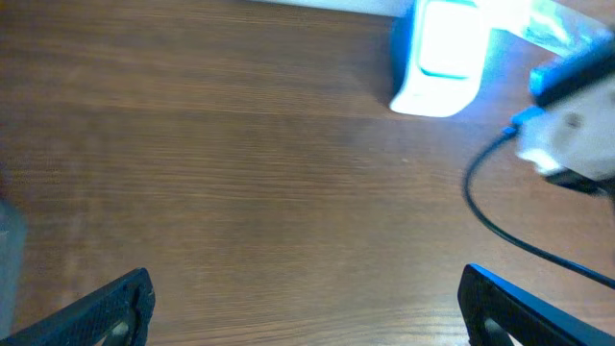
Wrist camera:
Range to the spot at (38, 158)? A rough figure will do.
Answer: 33 cm
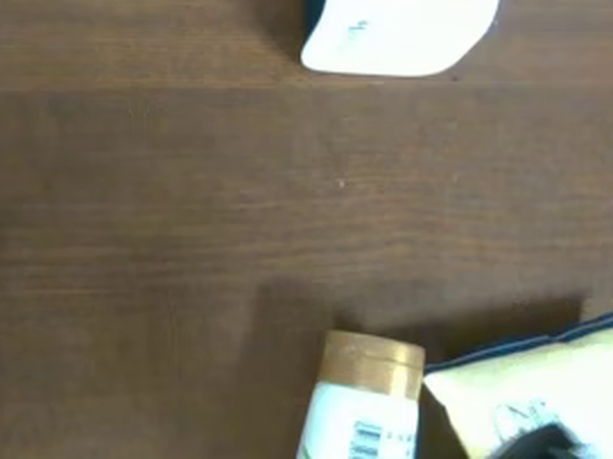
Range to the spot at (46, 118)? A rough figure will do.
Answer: 36 cm
